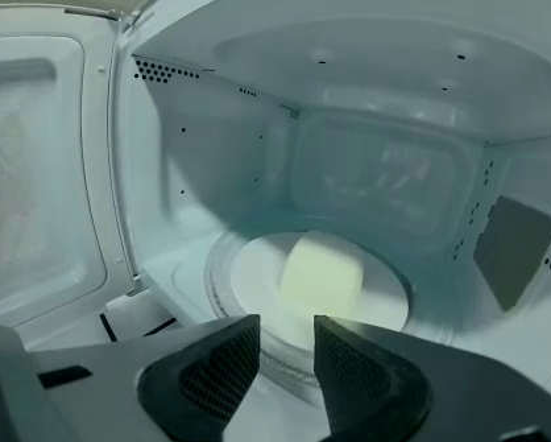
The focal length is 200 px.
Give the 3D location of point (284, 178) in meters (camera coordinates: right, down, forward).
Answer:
(0.015, -0.073, 0.339)

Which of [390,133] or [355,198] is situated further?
[355,198]

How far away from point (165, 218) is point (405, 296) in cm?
24.8

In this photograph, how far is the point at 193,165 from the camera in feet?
0.657

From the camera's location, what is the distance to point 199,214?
22.5 centimetres

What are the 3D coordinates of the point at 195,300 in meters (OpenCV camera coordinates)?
(-0.063, 0.062, 0.145)

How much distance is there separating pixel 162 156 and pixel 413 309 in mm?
270

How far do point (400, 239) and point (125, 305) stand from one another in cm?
35.1

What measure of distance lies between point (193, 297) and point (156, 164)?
0.381 ft

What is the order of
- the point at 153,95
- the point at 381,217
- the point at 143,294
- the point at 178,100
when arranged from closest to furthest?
the point at 153,95 → the point at 178,100 → the point at 143,294 → the point at 381,217

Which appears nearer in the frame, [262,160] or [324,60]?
[324,60]

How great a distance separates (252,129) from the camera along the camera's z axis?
0.826 feet

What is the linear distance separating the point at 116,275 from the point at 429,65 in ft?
1.019

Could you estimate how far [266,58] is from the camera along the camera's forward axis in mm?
135

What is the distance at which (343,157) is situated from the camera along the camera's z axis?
289mm

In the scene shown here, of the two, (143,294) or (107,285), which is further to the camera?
(143,294)

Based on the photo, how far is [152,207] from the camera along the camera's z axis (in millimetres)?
167

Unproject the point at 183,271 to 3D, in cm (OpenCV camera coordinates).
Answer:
(-8.4, 4.6, 17.2)

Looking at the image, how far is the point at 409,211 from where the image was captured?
0.820 ft

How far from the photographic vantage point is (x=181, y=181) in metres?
0.194

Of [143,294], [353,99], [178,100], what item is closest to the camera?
[178,100]

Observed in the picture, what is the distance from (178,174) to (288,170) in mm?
196

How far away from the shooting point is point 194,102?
161mm
